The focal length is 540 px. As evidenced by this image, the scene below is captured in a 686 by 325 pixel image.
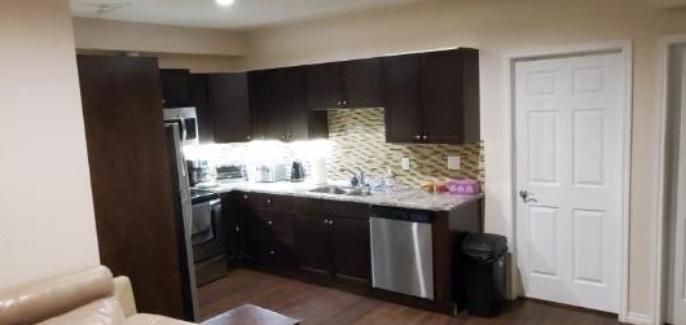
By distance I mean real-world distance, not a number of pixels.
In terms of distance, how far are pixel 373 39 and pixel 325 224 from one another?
1.71 meters

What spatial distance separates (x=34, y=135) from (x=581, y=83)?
352 cm

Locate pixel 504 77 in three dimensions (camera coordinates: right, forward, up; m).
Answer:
(1.23, 4.16, 0.65)

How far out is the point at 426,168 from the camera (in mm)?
4755

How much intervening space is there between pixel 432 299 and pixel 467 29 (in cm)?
215

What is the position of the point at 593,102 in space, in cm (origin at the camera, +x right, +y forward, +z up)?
(177, 386, 42)

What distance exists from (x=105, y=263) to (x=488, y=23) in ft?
10.6

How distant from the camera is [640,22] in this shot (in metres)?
3.55

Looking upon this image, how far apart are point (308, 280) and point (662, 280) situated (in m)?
2.87

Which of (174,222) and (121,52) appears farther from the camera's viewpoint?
(121,52)

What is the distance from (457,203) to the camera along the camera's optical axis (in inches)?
163

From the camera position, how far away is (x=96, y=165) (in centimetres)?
328

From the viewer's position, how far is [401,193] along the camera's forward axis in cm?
468

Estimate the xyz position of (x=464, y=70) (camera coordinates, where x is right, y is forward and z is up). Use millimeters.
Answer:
(930, 4185, 703)

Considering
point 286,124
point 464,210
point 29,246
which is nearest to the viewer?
point 29,246

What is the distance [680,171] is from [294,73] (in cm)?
327

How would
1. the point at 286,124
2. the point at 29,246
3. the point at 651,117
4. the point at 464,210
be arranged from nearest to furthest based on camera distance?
the point at 29,246
the point at 651,117
the point at 464,210
the point at 286,124

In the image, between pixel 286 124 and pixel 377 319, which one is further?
pixel 286 124

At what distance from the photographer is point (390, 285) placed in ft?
14.5

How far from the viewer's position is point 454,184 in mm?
4454

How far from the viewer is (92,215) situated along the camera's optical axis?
3.11 metres

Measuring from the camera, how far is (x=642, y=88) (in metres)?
3.61

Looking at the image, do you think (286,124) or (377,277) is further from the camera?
(286,124)
